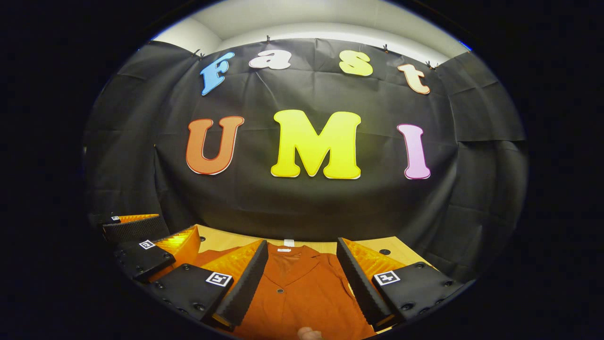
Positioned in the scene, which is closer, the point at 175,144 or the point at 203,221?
the point at 175,144

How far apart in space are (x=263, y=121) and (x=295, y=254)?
2.153 feet

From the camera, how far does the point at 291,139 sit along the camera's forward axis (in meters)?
0.603

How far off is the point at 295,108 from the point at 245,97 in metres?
0.261

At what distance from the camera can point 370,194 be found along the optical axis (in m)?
0.617

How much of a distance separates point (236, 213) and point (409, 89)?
4.174 ft

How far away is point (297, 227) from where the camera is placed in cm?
66.8

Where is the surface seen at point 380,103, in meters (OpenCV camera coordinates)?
(0.393, -0.407, 0.627)

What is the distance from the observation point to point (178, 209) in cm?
67.1

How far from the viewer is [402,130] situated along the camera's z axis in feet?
2.004

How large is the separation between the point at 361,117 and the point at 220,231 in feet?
3.206

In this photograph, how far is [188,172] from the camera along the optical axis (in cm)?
60.9

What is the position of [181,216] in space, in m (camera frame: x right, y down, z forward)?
(-0.748, 0.296, 0.680)

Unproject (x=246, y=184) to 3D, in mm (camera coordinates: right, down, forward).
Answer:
(-240, 51, 611)

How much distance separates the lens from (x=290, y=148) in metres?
0.604

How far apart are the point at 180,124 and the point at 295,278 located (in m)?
0.974

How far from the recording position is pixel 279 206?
62.8cm

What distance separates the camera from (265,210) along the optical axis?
2.078 ft

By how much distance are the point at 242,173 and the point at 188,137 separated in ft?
1.304
